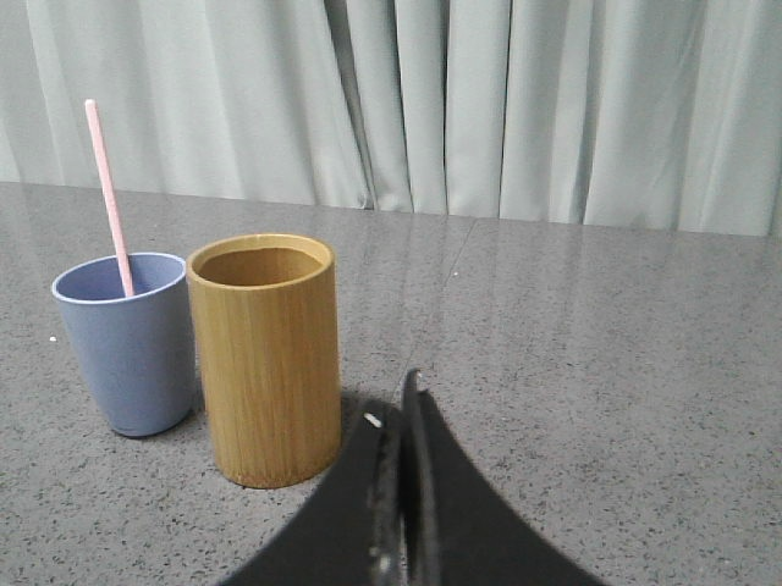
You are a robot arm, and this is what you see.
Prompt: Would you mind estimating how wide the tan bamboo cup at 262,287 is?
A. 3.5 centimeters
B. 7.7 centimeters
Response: B. 7.7 centimeters

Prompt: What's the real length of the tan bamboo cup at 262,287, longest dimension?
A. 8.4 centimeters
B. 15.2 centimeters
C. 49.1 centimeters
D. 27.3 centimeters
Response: B. 15.2 centimeters

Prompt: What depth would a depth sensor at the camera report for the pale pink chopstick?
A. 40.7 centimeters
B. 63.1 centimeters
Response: A. 40.7 centimeters

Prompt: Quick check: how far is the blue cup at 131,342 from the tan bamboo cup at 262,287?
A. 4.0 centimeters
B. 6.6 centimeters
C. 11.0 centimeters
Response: C. 11.0 centimeters

